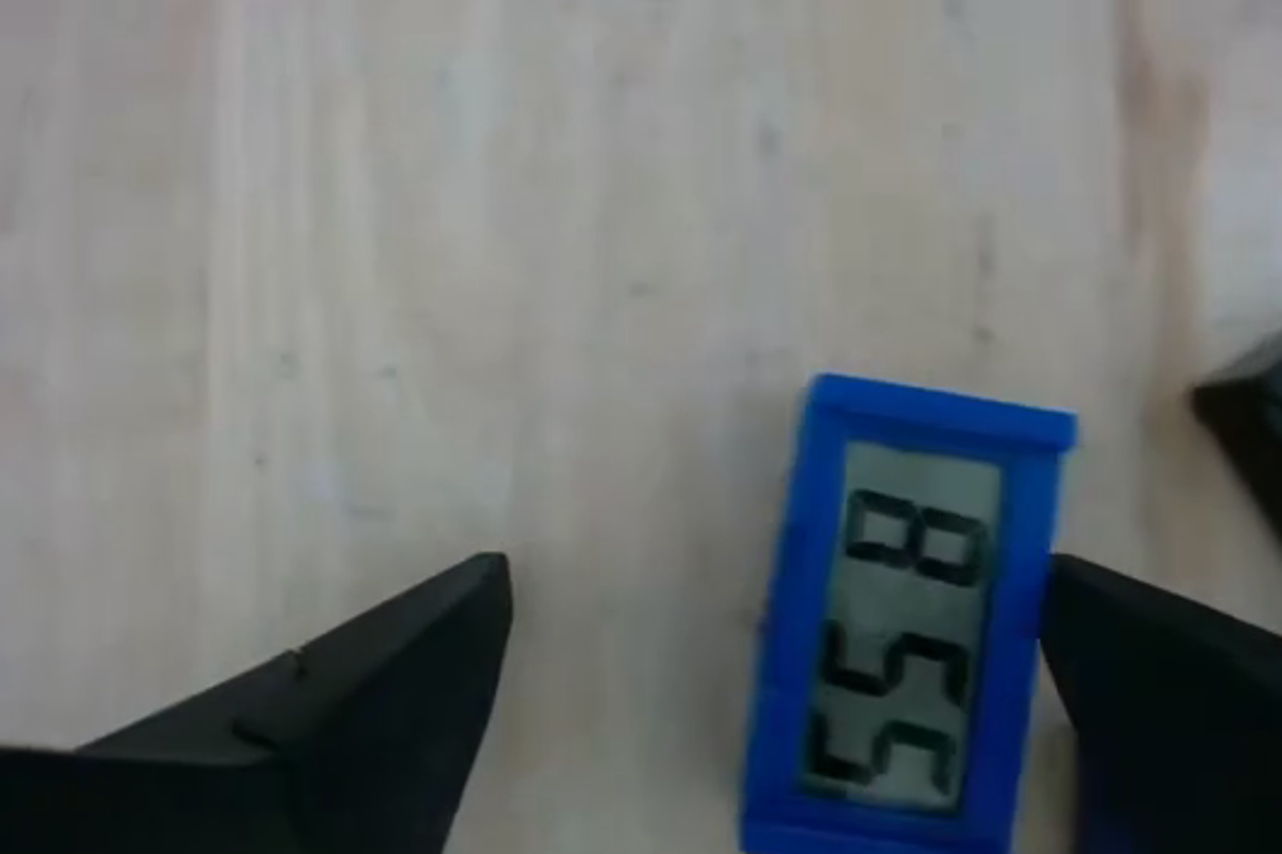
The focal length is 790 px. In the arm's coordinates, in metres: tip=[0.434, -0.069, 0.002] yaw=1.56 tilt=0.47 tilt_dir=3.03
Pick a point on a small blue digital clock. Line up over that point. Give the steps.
Small blue digital clock: pixel (910, 635)
Spot straight below the gripper: (770, 579)
Error right in the picture ≈ 0.019 m
Error up in the picture ≈ -0.008 m
Picture right, in the arm's axes = (cos(yaw), sin(yaw)) = (cos(1.56), sin(1.56)) = (0.011, 1.000)
Picture up, in the arm's axes = (-sin(yaw), cos(yaw)) = (-1.000, 0.011)
Move = error right · picture right + error up · picture up = 0.019 · (0.011, 1.000) + (-0.008) · (-1.000, 0.011) = (0.008, 0.019) m
Goal = tip + move = (0.434, -0.069) + (0.008, 0.019) = (0.442, -0.050) m
Distance to move = √(0.008² + 0.019²) = 0.021 m
Lined up to begin with (within 0.02 m)? 0.021 ≥ 0.02, so no
